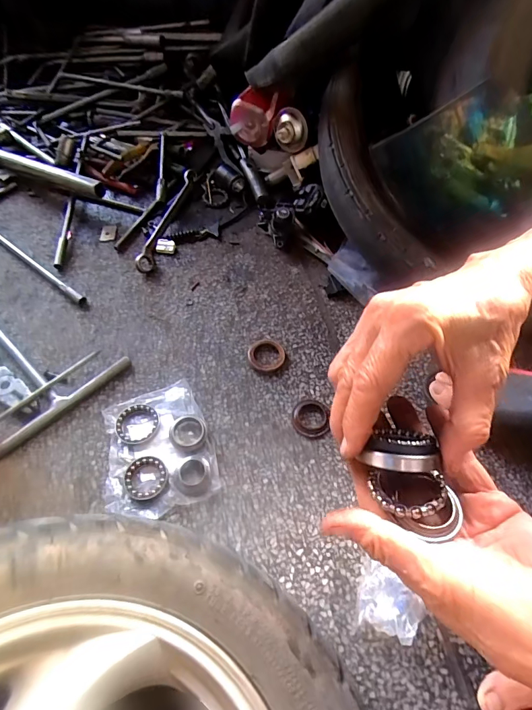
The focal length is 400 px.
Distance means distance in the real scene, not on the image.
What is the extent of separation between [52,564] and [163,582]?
0.074 m

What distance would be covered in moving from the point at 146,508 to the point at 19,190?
551 mm

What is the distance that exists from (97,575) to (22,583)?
1.74 inches

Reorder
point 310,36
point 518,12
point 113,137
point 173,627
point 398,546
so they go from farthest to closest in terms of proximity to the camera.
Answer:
1. point 113,137
2. point 310,36
3. point 518,12
4. point 173,627
5. point 398,546

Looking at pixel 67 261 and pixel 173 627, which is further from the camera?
pixel 67 261

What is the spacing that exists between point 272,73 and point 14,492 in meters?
0.572

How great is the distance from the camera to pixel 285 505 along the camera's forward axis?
0.410 metres

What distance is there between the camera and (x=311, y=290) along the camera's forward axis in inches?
22.45

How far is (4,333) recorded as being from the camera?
500mm

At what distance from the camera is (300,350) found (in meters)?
0.514

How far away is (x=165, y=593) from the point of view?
10.93 inches

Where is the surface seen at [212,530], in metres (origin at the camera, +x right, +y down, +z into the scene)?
(-0.052, 0.170, 0.391)

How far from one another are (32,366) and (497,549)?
487 millimetres

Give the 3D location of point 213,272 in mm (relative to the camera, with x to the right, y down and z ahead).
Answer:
(-76, -118, 578)

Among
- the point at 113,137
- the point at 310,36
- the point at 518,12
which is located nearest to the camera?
the point at 518,12

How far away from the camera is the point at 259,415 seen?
0.462m

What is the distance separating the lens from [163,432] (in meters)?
0.442

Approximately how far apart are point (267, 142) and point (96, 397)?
47.1cm

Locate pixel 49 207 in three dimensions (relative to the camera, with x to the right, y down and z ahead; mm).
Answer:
(-340, -231, 634)

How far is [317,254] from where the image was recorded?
590 mm

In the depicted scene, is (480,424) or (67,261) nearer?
(480,424)

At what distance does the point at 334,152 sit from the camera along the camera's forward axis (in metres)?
0.518

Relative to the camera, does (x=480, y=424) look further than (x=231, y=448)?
No
